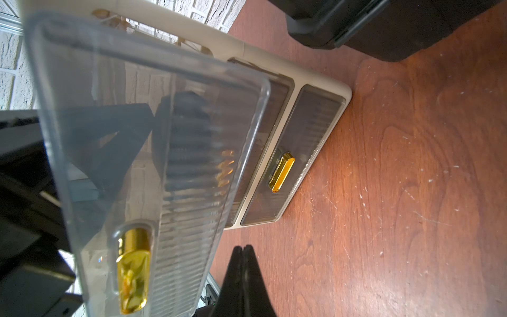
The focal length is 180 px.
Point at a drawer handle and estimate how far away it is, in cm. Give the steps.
Position in the image: (287, 160)
Edge pixels: (271, 190), (290, 154)
Size in pixels = √((290 - 271)² + (190 - 154)²) = 41 px
Actual size ≈ 4.8 cm
Distance from the camera = focal length · actual size / size in pixels = 180 · 4.8 / 41 = 21.1 cm
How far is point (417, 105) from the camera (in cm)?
14.6
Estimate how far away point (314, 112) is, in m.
0.179
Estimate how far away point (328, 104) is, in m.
0.180
